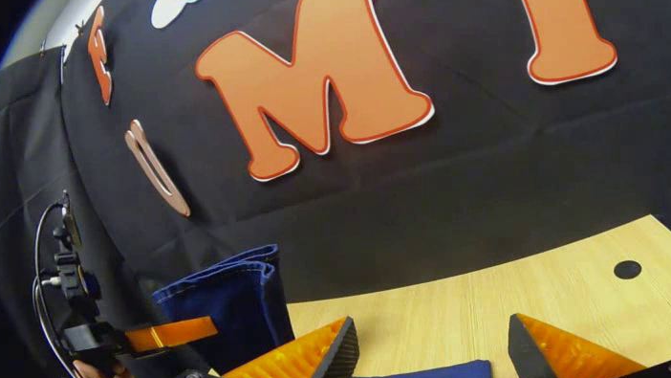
- What's the depth to the light wooden table @ [622, 318]?
A) 46 cm B) 27 cm
- B
- Determine whether point [519, 228] is positioned farther from the camera than point [619, 124].
A) Yes B) No
- A
- Is point [362, 207] less than 90 cm from the camera?
A) Yes B) No
- A
- Quick sanity check: point [295, 175] more than 41 cm out from the camera?
A) Yes B) No
- A
- How far away from the viewer does point [562, 283] sit?
A) 22 cm B) 43 cm C) 6 cm D) 12 cm
- B
